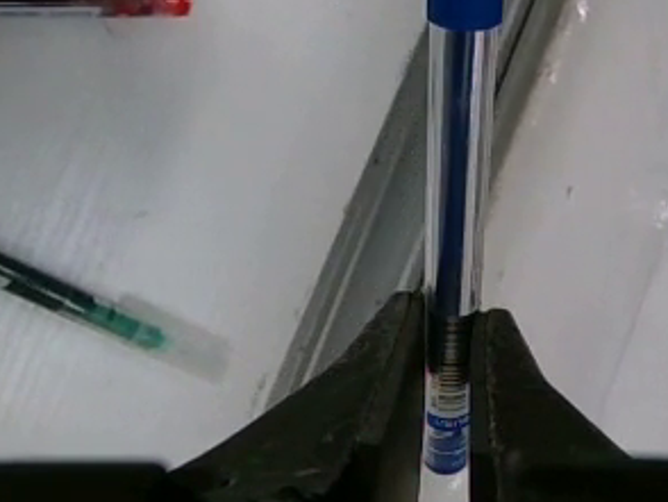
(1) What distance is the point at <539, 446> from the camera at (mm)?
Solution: about 83mm
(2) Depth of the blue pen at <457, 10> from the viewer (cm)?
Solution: about 11.4cm
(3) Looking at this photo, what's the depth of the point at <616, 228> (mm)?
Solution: about 447mm
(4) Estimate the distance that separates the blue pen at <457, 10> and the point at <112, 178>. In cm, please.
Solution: about 19.6cm
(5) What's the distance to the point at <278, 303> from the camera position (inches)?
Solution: about 13.3in
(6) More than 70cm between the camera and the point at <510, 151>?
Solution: nope
